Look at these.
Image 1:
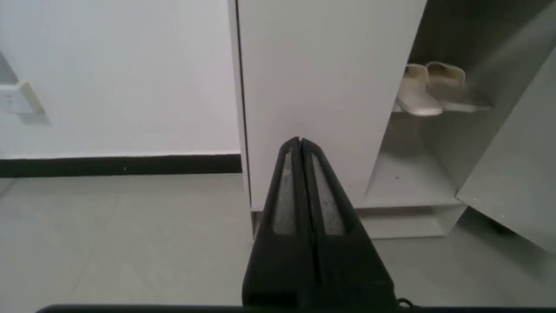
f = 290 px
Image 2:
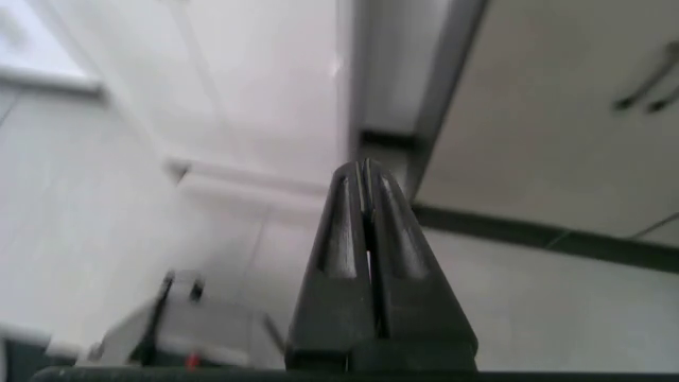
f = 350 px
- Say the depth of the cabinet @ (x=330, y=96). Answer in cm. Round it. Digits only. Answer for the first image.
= 44
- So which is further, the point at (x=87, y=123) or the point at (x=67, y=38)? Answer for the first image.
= point at (x=87, y=123)
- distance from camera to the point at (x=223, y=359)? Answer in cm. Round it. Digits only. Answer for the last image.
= 70
